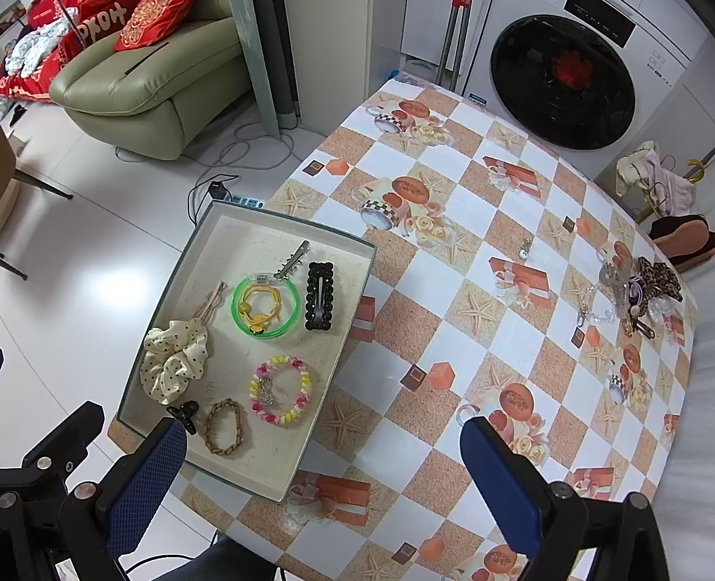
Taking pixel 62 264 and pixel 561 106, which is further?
pixel 62 264

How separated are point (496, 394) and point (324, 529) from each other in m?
0.24

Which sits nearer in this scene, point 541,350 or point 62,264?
point 541,350

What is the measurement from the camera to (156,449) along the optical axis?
7.6 centimetres

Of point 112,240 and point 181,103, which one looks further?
point 112,240

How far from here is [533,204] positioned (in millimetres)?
430

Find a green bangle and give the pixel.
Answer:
(266, 306)

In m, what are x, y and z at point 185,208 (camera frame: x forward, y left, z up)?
(1.028, 0.604, 0.310)

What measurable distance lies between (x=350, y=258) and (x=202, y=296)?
180mm

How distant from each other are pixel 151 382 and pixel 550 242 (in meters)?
0.55

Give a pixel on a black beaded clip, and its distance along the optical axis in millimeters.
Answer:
(319,296), 353 millimeters

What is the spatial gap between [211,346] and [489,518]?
1.254ft

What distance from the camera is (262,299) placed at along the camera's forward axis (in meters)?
0.35

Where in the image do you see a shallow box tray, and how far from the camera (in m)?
(303,441), 0.308 m

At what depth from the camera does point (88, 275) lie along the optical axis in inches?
36.59

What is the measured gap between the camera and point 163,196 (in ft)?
3.42

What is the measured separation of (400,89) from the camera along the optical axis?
493 mm

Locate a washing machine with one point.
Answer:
(564, 78)

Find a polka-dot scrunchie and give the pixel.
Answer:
(175, 359)

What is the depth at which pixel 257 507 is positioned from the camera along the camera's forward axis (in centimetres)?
27.8

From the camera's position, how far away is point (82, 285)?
0.92m

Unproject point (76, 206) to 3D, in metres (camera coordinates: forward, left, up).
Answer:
(1.030, 1.237, 0.434)

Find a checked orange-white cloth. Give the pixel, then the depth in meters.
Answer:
(464,295), 0.376 meters
